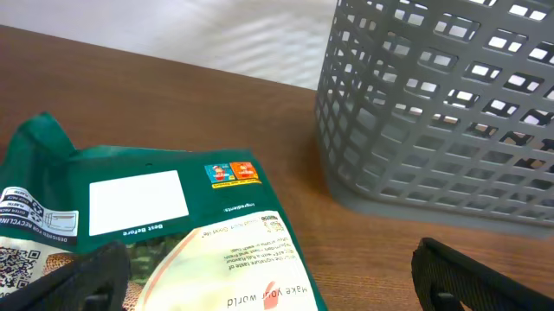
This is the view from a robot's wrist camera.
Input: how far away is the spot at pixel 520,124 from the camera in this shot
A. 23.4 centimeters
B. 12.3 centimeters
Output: A
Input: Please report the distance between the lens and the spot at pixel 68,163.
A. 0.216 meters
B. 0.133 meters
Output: A
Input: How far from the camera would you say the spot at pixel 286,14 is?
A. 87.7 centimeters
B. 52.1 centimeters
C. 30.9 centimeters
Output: B
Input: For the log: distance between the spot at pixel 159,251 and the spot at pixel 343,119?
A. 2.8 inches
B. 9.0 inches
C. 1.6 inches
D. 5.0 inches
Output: B
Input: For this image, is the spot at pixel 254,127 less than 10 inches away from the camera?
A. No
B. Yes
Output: A
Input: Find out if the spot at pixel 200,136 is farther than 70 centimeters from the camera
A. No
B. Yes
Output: A
